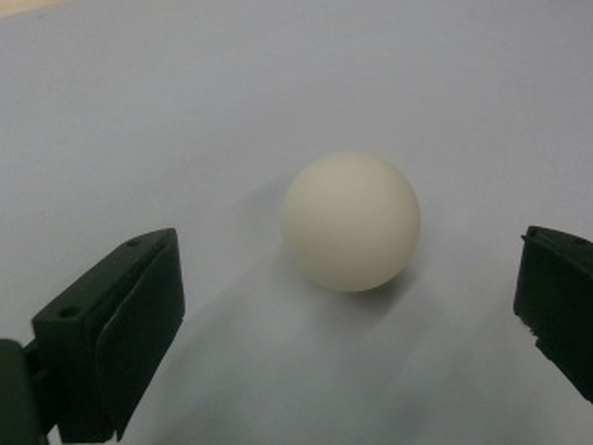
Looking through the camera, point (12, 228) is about 5.2 inches away.
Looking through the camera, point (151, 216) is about 5.4 inches away.
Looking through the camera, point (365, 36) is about 8.2 inches away.
